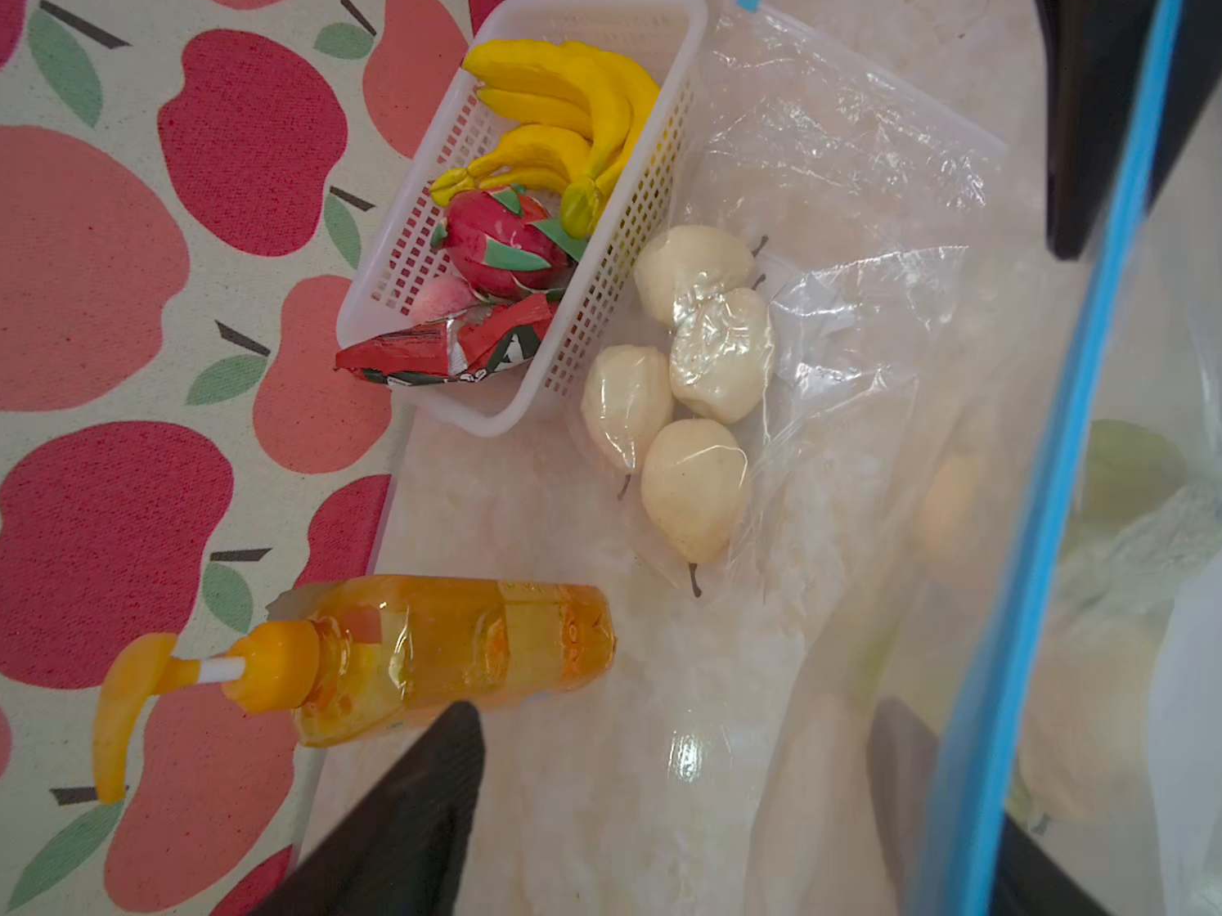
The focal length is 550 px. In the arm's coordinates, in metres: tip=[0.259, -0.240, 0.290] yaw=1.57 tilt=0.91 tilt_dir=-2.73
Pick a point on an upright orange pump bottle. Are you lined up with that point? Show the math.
Upright orange pump bottle: pixel (448, 648)
Where the gripper would land, going straight down: (895, 652)
Error right in the image ≈ -0.200 m
Error up in the image ≈ 0.006 m
Image right, in the arm's axes = (cos(yaw), sin(yaw)) = (cos(1.57), sin(1.57)) = (0.001, 1.000)
Image up, in the arm's axes = (-sin(yaw), cos(yaw)) = (-1.000, 0.001)
Move = error right × image right + error up × image up = -0.200 × (0.001, 1.000) + 0.006 × (-1.000, 0.001) = (-0.006, -0.200) m
Goal = tip + move = (0.259, -0.240) + (-0.006, -0.200) = (0.253, -0.440) m
Length of the move = √((-0.006)² + (-0.200)²) = 0.200 m
Lined up (within 0.02 m)? 0.200 ≥ 0.02, so no
